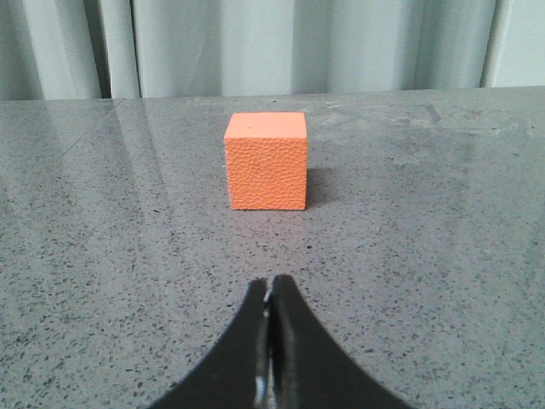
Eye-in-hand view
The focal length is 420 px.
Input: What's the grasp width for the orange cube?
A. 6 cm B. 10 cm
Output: A.
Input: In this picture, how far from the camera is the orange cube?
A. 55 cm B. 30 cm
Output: B.
